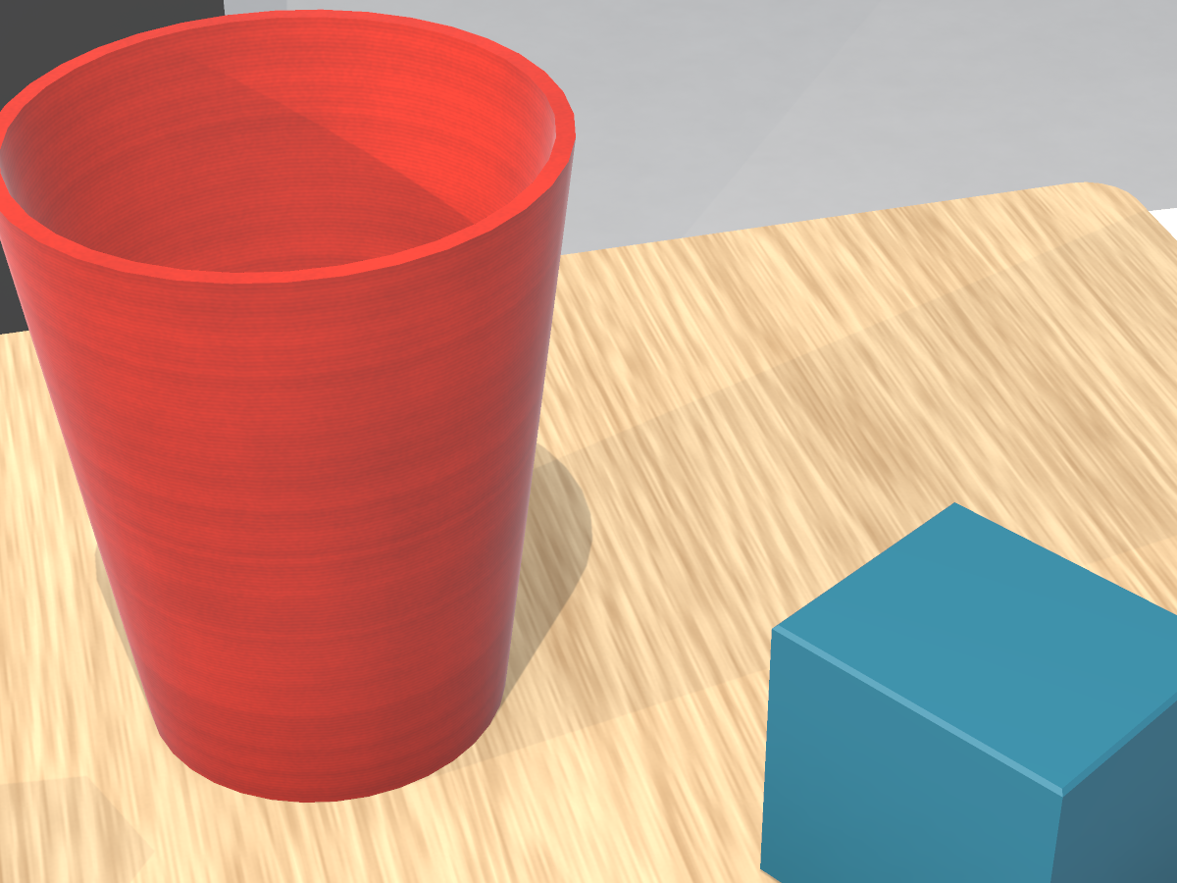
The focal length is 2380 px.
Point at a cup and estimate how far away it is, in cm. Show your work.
Position in the image: (299, 404)
Endpoints: (54, 406), (540, 406)
Size in pixels = 540 − 54 = 486 px
Physical size ≈ 7.6 cm
Depth = focal length × physical size / size in pixels = 2380 × 7.6 / 486 = 37.2 cm
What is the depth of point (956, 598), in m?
0.361
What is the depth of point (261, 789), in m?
0.398
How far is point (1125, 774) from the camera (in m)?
0.339
